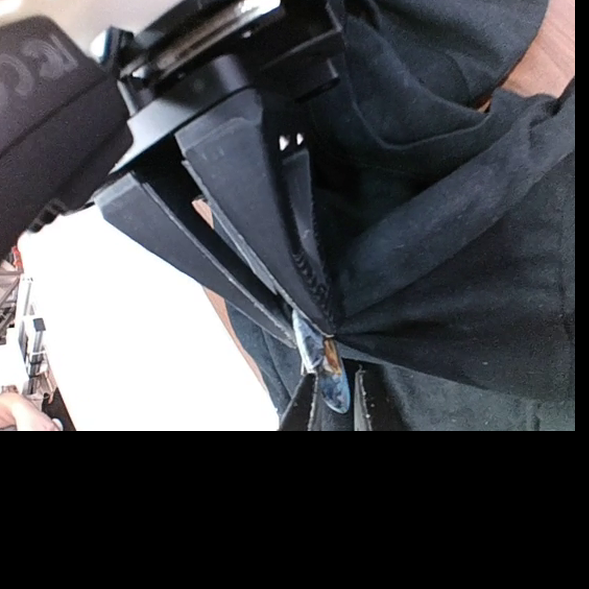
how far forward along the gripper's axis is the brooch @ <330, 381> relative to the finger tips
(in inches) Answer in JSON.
{"result_in": 0.2}
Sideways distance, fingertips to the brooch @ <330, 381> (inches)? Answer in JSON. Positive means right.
{"right_in": -0.1}
